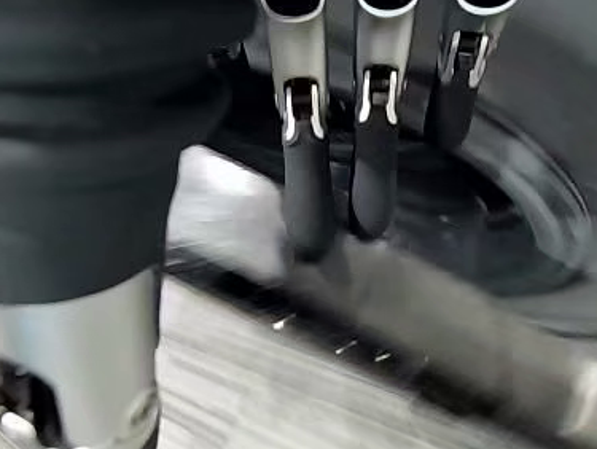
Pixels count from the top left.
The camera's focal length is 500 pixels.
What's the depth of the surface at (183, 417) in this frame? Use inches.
32.2 in

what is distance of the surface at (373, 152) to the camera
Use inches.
6.1 in

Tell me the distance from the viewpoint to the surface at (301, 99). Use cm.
13.7 cm

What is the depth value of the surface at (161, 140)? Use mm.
64 mm

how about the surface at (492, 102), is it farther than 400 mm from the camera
Nope

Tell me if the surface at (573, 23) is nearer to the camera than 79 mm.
Nope

